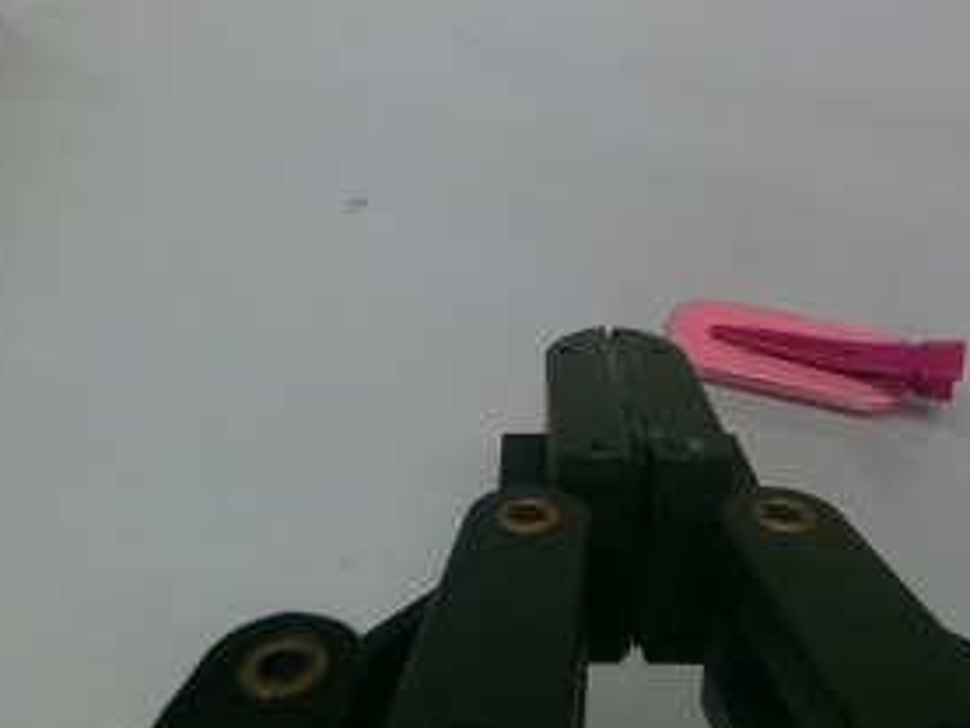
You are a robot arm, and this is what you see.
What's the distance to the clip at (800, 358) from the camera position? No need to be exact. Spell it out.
Fourteen centimetres.

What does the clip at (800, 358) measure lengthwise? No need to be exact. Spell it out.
Five centimetres.

